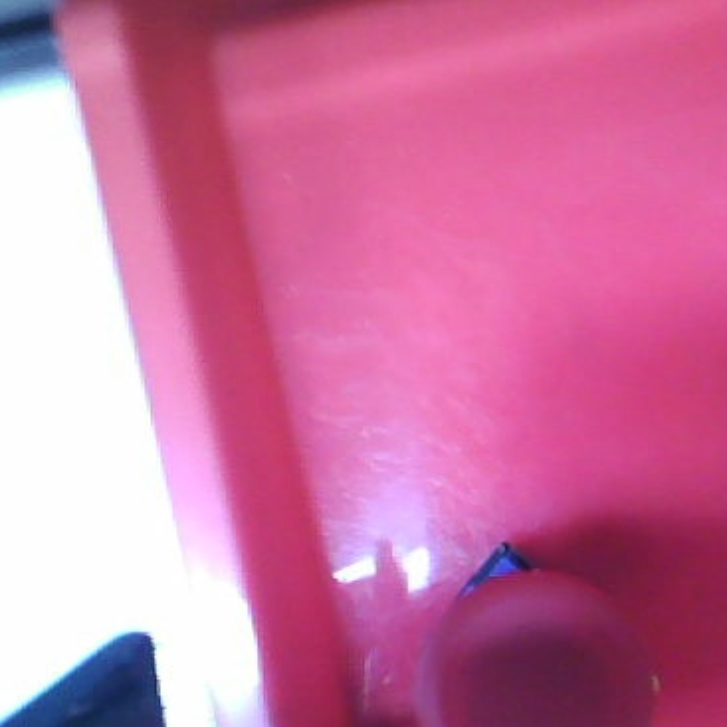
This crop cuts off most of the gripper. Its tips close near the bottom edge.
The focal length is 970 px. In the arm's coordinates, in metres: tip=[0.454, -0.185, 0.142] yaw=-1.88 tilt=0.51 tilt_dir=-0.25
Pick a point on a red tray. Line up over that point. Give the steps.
Red tray: at (702, 294)
Going straight down, the gripper lands at: (515, 674)
Offset right in the picture ~ 0.046 m
Offset up in the picture ~ 0.081 m
Picture right, in the arm's axes = (cos(yaw), sin(yaw)) = (cos(-1.88), sin(-1.88)) = (-0.304, -0.953)
Picture up, in the arm's axes = (-sin(yaw), cos(yaw)) = (0.953, -0.304)
Move = offset right * picture right + offset up * picture up = 0.046 * (-0.304, -0.953) + 0.081 * (0.953, -0.304) = (0.063, -0.068) m
Goal = tip + move = (0.454, -0.185) + (0.063, -0.068) = (0.517, -0.253) m
Length of the move = sqrt(0.063**2 + (-0.068)**2) = 0.093 m
Lined up already (within 0.02 m)? 0.093 >= 0.02, so no
